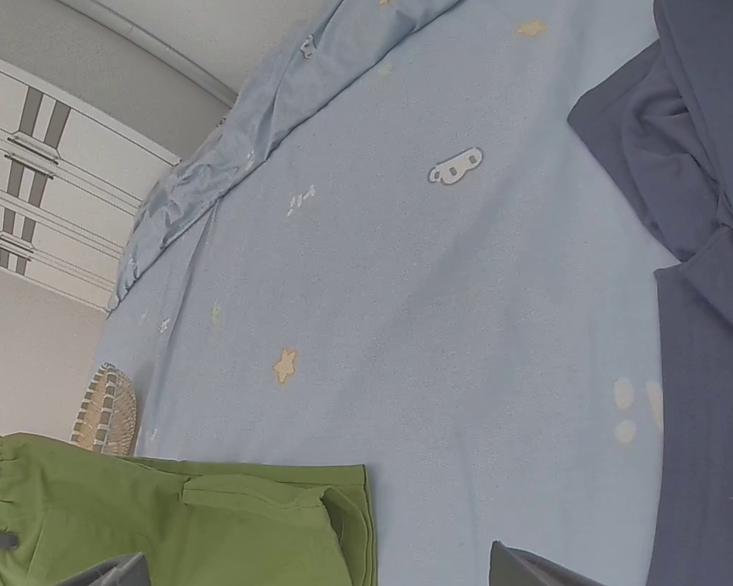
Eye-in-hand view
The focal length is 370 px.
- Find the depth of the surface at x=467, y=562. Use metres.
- 0.166 m
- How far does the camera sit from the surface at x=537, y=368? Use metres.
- 0.203 m
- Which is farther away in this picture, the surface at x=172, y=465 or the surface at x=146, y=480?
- the surface at x=172, y=465
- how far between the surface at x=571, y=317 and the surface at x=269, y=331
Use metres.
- 0.297 m
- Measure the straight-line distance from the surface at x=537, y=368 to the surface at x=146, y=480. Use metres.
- 0.372 m
